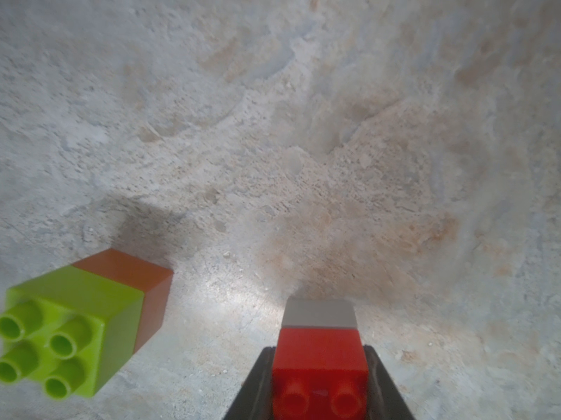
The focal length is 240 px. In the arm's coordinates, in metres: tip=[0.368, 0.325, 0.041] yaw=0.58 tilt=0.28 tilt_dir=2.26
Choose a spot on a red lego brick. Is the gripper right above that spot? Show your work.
Red lego brick: at (319, 362)
Spot straight below the gripper: (317, 357)
Gap right in the image ≈ 0.001 m
Gap up in the image ≈ 0.012 m, ignoring height (the point only appears below the landing spot because of the viewpoint)
Image right, in the arm's axes = (cos(yaw), sin(yaw)) = (cos(0.58), sin(0.58)) = (0.836, 0.548)
Image up, in the arm's axes = (-sin(yaw), cos(yaw)) = (-0.548, 0.836)
Move = gap right × image right + gap up × image up = 0.001 × (0.836, 0.548) + 0.012 × (-0.548, 0.836) = (-0.006, 0.011) m
Target = tip + move = (0.368, 0.325) + (-0.006, 0.011) = (0.362, 0.336) m
Distance to move = √((-0.006)² + 0.011²) = 0.013 m
Lined up (within 0.02 m)? 0.013 < 0.02, so yes
